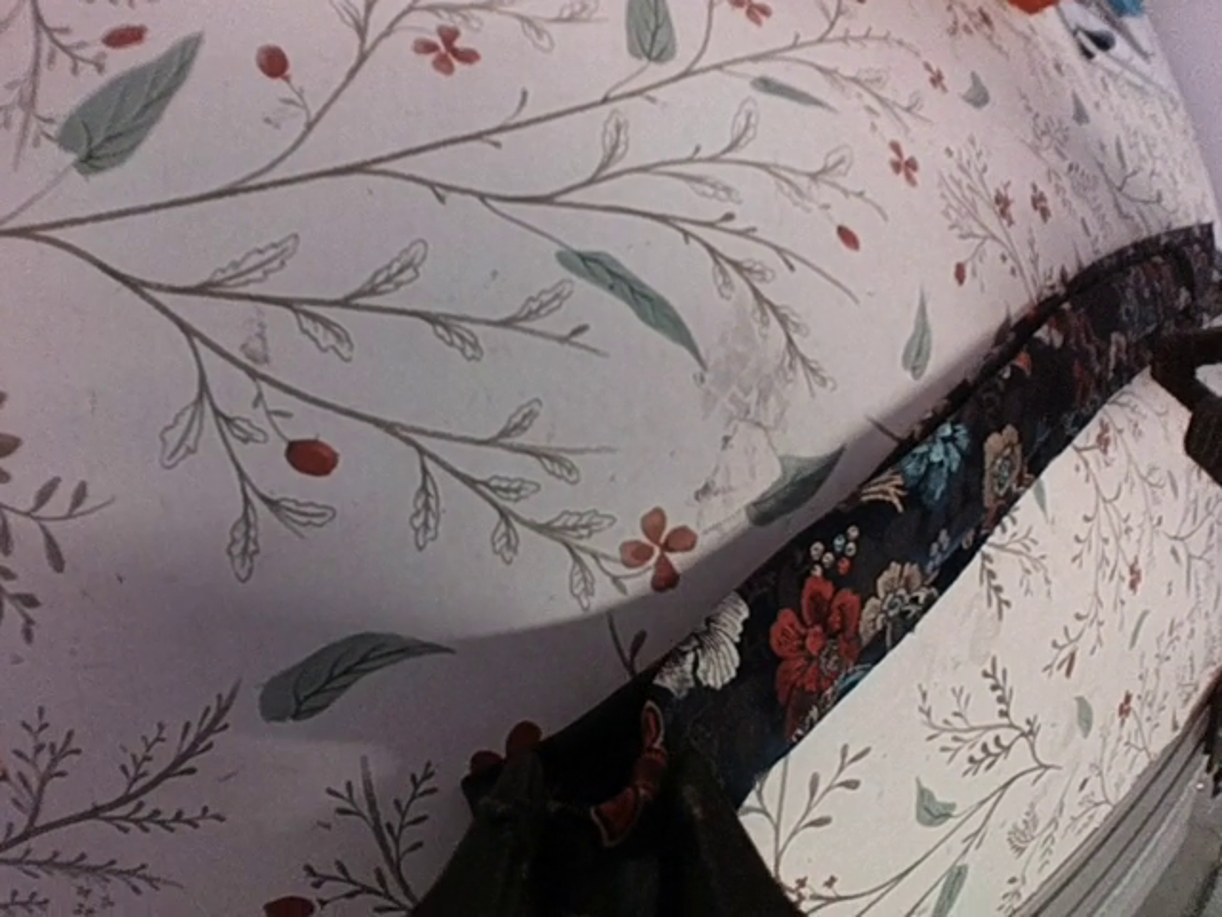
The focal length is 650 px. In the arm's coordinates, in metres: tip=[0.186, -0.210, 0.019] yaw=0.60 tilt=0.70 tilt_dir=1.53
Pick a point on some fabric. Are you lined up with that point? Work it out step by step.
Fabric: pixel (745, 688)
Where the gripper would land if lowered straight down: (606, 778)
Gap right in the picture ≈ 0.027 m
Gap up in the picture ≈ 0.011 m
Picture right, in the arm's axes = (cos(yaw), sin(yaw)) = (cos(0.60), sin(0.60)) = (0.825, 0.565)
Picture up, in the arm's axes = (-sin(yaw), cos(yaw)) = (-0.565, 0.825)
Move = gap right × picture right + gap up × picture up = 0.027 × (0.825, 0.565) + 0.011 × (-0.565, 0.825) = (0.016, 0.024) m
Target = tip + move = (0.186, -0.210) + (0.016, 0.024) = (0.202, -0.186) m
Length of the move = √(0.016² + 0.024²) = 0.029 m
Lined up (within 0.02 m)? 0.029 ≥ 0.02, so no
